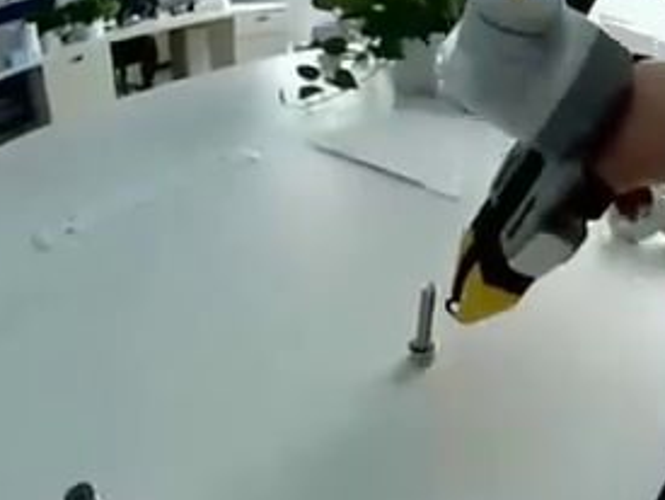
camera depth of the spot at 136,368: 35.0 cm.
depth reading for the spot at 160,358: 35.7 cm.
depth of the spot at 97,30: 296.3 cm.
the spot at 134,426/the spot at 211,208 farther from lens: The spot at 211,208.
